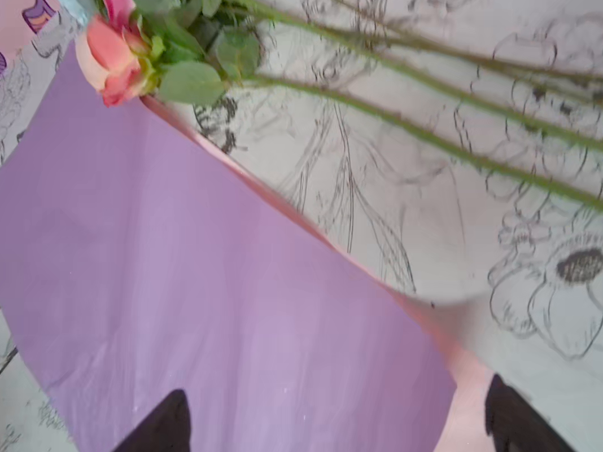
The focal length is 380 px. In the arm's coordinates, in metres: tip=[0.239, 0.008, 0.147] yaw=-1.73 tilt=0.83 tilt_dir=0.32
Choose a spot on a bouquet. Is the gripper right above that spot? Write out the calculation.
Bouquet: pixel (170, 39)
Going straight down, the gripper lands at: (448, 346)
Error right in the picture ≈ -0.210 m
Error up in the picture ≈ 0.230 m
Picture right, in the arm's axes = (cos(yaw), sin(yaw)) = (cos(-1.73), sin(-1.73)) = (-0.159, -0.987)
Picture up, in the arm's axes = (-sin(yaw), cos(yaw)) = (0.987, -0.159)
Move = error right · picture right + error up · picture up = -0.210 · (-0.159, -0.987) + 0.230 · (0.987, -0.159) = (0.260, 0.171) m
Target = tip + move = (0.239, 0.008) + (0.260, 0.171) = (0.499, 0.179) m
Distance to move = √(0.260² + 0.171²) = 0.311 m
Lined up (within 0.02 m)? 0.311 ≥ 0.02, so no
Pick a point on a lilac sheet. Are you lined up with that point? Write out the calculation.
Lilac sheet: pixel (162, 286)
Going straight down, the gripper lands at: (448, 346)
Error right in the picture ≈ -0.229 m
Error up in the picture ≈ 0.035 m
Picture right, in the arm's axes = (cos(yaw), sin(yaw)) = (cos(-1.73), sin(-1.73)) = (-0.159, -0.987)
Picture up, in the arm's axes = (-sin(yaw), cos(yaw)) = (0.987, -0.159)
Move = error right · picture right + error up · picture up = -0.229 · (-0.159, -0.987) + 0.035 · (0.987, -0.159) = (0.071, 0.220) m
Target = tip + move = (0.239, 0.008) + (0.071, 0.220) = (0.310, 0.228) m
Distance to move = √(0.071² + 0.220²) = 0.231 m
Lined up (within 0.02 m)? 0.231 ≥ 0.02, so no
